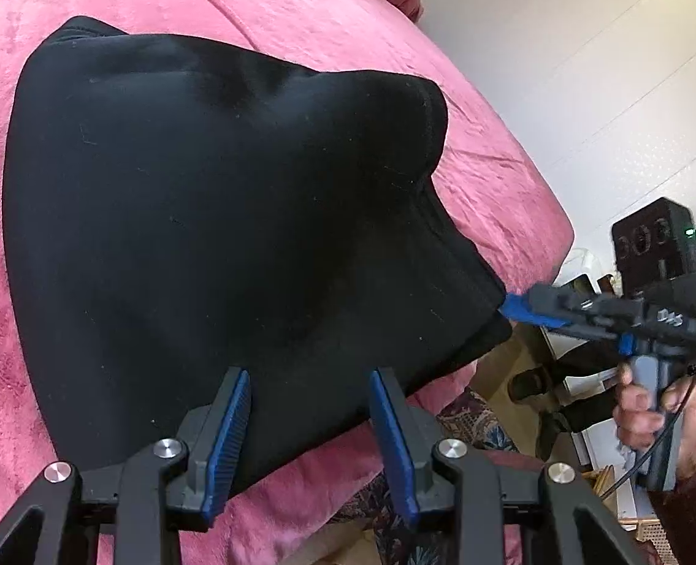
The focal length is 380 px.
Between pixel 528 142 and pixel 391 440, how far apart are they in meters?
2.22

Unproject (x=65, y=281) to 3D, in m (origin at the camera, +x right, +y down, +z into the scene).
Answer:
(-0.105, 0.000, 0.113)

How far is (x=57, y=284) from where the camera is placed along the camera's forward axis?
11.2 centimetres

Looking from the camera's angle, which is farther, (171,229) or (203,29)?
(203,29)

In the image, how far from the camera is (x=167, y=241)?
0.13m

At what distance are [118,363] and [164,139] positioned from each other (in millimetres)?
97

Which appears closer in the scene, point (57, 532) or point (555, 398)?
point (57, 532)

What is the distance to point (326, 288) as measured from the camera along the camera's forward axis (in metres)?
0.17

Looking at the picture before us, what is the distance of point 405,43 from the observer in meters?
0.82

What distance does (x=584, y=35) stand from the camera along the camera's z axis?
4.811 feet

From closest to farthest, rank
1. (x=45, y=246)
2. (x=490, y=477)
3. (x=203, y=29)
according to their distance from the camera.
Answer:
(x=490, y=477)
(x=45, y=246)
(x=203, y=29)

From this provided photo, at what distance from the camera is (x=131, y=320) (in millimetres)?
120

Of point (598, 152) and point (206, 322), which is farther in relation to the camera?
point (598, 152)

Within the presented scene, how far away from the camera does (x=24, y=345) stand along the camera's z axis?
11.2 centimetres

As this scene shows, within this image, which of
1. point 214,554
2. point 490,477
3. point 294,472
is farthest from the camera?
point 294,472

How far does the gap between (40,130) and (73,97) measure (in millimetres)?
25

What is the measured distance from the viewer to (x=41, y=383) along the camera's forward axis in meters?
0.10

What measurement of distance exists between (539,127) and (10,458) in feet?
7.59

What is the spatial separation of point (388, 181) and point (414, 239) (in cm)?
3.7

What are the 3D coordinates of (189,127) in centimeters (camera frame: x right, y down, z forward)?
(-7.0, -7.0, 14.9)

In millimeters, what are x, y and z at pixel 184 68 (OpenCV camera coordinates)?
(-84, -115, 163)

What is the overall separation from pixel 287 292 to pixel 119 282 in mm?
69

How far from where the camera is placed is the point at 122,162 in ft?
0.43
